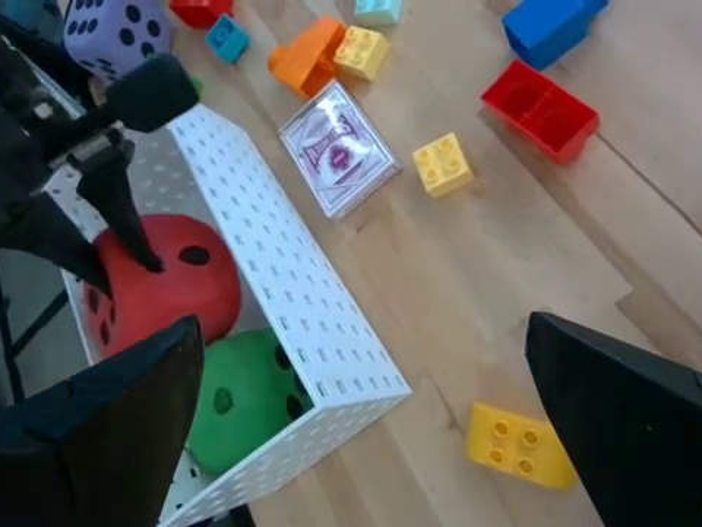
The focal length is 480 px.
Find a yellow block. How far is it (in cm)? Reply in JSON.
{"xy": [514, 445], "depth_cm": 27.2}
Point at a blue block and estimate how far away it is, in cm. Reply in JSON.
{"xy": [227, 38], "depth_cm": 45.3}
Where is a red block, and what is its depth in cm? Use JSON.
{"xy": [546, 114], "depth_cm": 28.1}
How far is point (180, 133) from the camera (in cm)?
32.0
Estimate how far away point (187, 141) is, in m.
0.32
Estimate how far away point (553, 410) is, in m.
0.10
